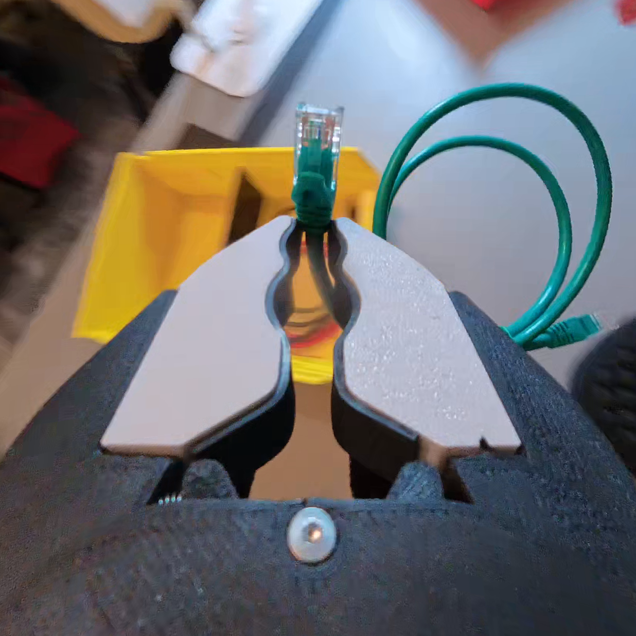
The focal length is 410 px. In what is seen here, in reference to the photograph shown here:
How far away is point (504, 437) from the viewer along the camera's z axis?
0.069 meters

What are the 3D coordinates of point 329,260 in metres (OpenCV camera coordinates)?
(0.004, -0.019, 0.127)

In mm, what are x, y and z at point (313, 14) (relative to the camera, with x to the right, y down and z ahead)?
(-6, -417, 503)

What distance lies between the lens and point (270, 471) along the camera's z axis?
47.4 cm

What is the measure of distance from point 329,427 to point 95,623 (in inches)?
16.38

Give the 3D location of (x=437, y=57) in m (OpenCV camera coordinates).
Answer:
(0.141, -0.309, 0.443)

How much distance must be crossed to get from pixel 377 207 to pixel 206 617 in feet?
0.539

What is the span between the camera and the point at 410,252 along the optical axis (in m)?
0.439

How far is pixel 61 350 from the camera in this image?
59.1cm

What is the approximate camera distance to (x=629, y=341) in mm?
356

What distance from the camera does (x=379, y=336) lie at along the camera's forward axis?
0.085 m

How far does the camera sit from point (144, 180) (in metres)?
0.481

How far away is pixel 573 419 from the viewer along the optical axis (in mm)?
72

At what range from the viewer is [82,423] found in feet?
0.229
